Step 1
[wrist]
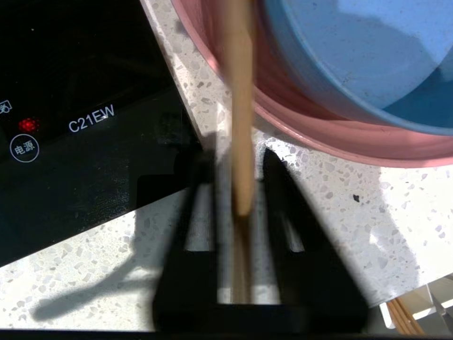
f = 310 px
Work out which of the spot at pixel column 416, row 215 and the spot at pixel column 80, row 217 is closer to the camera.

spot at pixel column 80, row 217

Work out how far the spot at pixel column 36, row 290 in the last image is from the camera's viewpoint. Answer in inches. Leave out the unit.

5.5

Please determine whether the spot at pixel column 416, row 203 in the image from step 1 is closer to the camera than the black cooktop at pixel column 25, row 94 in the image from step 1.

No.

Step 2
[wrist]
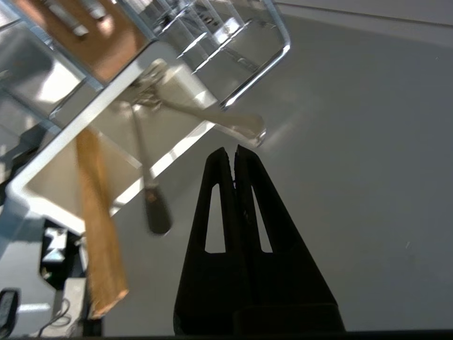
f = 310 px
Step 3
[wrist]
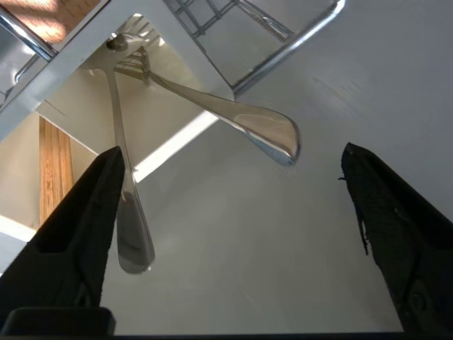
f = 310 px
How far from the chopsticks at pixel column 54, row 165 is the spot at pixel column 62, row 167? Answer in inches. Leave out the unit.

0.2

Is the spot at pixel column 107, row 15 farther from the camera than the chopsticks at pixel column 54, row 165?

No.

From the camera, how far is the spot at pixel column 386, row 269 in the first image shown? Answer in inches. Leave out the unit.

6.2

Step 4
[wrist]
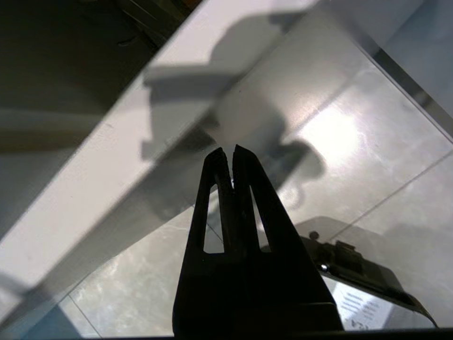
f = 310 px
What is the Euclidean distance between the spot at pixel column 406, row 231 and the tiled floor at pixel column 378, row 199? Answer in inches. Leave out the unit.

4.1

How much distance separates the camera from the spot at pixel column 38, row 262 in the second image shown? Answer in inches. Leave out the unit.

25.2

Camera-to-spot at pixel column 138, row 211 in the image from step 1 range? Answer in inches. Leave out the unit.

5.5

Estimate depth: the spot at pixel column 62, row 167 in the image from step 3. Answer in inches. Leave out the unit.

8.7

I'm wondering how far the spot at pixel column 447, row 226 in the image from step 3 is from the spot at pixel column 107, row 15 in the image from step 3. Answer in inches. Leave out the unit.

6.3

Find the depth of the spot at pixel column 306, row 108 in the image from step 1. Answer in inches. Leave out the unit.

4.9

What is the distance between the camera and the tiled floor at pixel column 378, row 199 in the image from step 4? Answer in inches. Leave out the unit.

30.9

